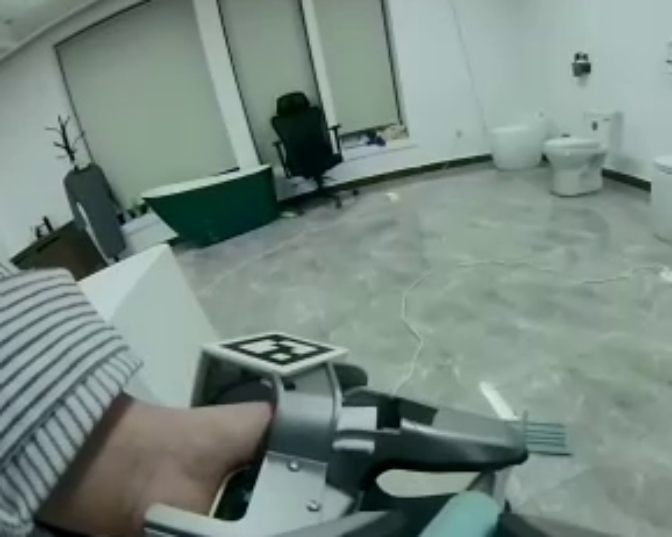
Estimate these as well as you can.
(1) Depth reading at point 245,268?
Solution: That's 2.72 m.
(2) Report the depth value at point 438,347.
Solution: Point 438,347 sits about 1.30 m away.
(3) Tell me which of point 452,294 and point 617,359 sits nearer to the lens.
Solution: Point 617,359 is closer to the camera.
(4) closest to cam between point 587,405 and point 401,105?
Solution: Should be point 587,405.
(5) What distance is point 322,224 from the camera at?
Solution: The camera is 3.18 m from point 322,224.
(6) Using depth, how far is point 617,359 from point 401,105?
Solution: About 3.71 m, straight-line.
(7) Using depth, how far is point 245,268 from point 438,347?
Solution: Straight line: 1.80 m.
